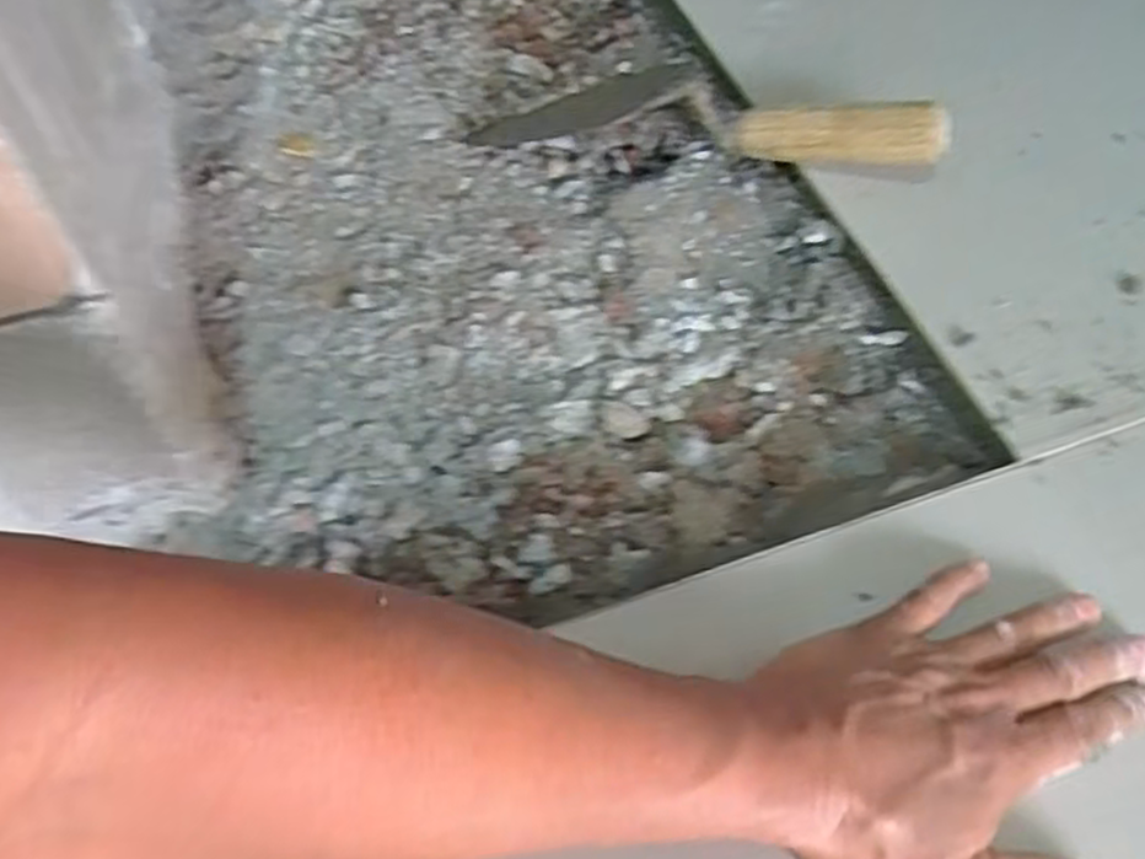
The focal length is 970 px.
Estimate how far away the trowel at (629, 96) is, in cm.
59.7
